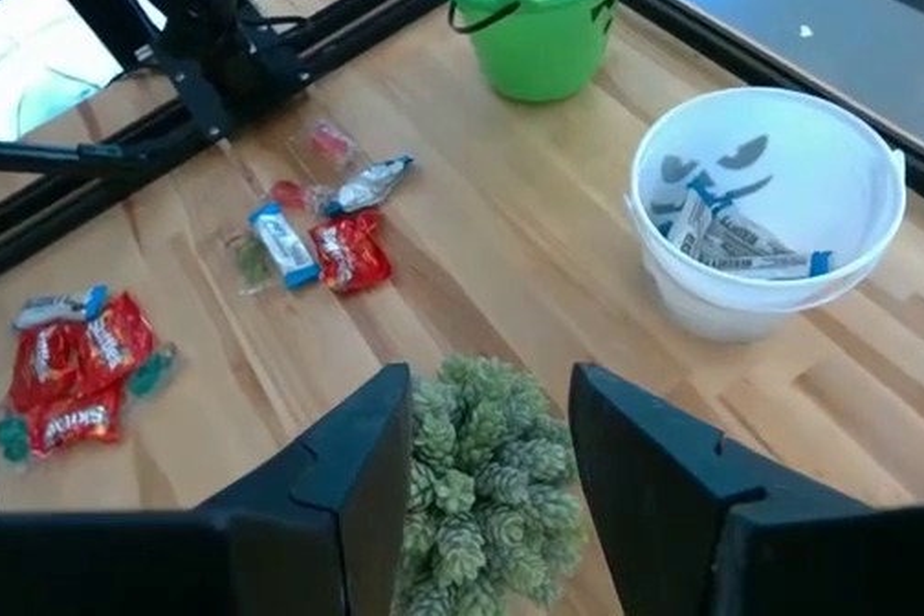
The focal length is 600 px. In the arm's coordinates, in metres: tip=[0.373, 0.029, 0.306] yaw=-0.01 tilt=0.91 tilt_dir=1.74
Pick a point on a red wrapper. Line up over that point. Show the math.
Red wrapper: at (352, 259)
Going straight down, the gripper lands at: (567, 544)
Offset right in the image: about -0.157 m
Offset up in the image: about 0.233 m
Image right, in the arm's axes = (cos(yaw), sin(yaw)) = (cos(-0.01), sin(-0.01)) = (1.000, -0.010)
Image up, in the arm's axes = (-sin(yaw), cos(yaw)) = (0.010, 1.000)
Move = offset right * image right + offset up * image up = -0.157 * (1.000, -0.010) + 0.233 * (0.010, 1.000) = (-0.155, 0.235) m
New position = tip + move = (0.373, 0.029) + (-0.155, 0.235) = (0.218, 0.264) m
Distance to move = sqrt((-0.155)^2 + 0.235^2) = 0.282 m
Lined up before the move (within 0.02 m)? 0.282 >= 0.02, so no
